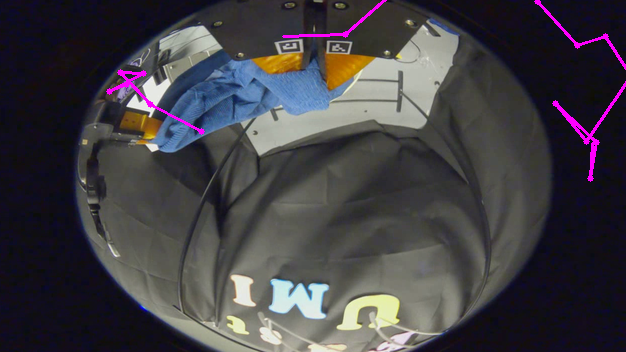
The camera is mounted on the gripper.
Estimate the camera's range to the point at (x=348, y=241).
approx. 344 millimetres

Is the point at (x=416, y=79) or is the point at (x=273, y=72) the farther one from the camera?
the point at (x=416, y=79)

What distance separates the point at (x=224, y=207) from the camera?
approx. 463 millimetres

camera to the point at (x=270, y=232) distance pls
approx. 408 millimetres

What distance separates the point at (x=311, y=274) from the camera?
approx. 323 millimetres

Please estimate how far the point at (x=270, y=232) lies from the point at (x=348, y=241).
approx. 211 millimetres

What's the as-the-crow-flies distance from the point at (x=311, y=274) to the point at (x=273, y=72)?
approx. 427 millimetres

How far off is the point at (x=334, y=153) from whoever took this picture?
approx. 482 millimetres

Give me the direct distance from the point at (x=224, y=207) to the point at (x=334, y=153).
approx. 409 millimetres

